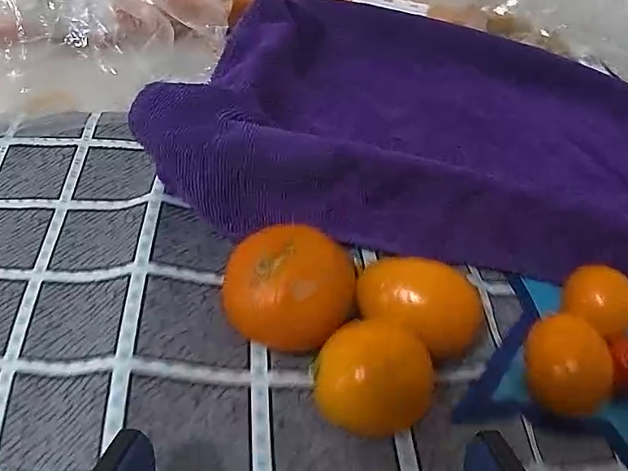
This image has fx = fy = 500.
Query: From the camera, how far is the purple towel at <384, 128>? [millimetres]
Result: 246 millimetres
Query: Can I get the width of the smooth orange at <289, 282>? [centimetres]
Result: 3.9 centimetres
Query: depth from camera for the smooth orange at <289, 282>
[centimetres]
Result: 14.5 centimetres
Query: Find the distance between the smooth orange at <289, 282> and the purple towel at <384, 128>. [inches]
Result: 5.5 inches
